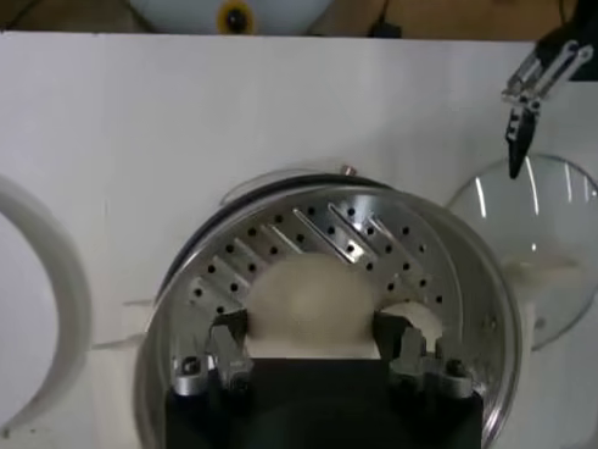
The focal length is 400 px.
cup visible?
No
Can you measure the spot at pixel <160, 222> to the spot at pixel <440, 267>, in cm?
Roughly 30.4 cm
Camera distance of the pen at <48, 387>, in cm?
I can't see the pen here.
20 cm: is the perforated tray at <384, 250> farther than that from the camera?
Yes
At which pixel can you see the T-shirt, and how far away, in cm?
This photo doesn't show any T-shirt.
